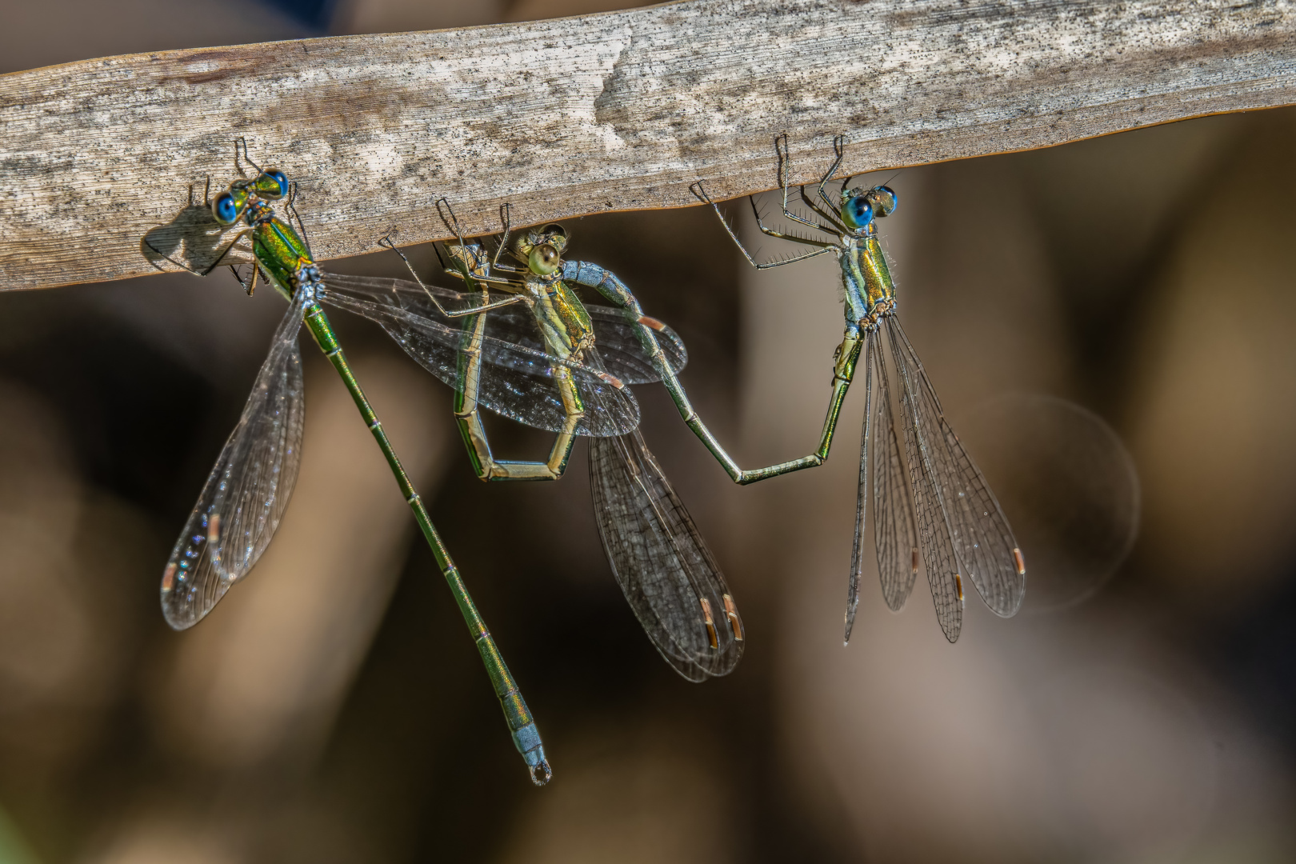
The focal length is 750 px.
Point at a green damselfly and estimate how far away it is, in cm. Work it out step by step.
Position in the image: (280, 439)
Endpoints: (238, 144), (534, 782)
Span in pixels = sqrt((534 - 238)^2 + (782 - 144)^2) = 703 px
True span ≈ 3.9 cm
Depth = focal length * true span / span in pixels = 750 * 3.9 / 703 = 4.2 cm
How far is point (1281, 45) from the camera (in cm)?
4.4
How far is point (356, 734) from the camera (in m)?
0.06
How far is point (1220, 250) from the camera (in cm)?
6.4
